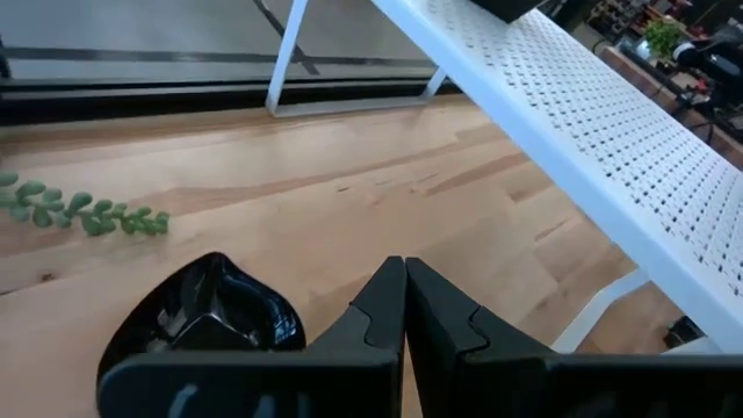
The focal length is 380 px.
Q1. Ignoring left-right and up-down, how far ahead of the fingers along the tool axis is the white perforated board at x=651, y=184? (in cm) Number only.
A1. 8.2

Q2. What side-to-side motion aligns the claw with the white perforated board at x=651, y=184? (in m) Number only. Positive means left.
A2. -0.127

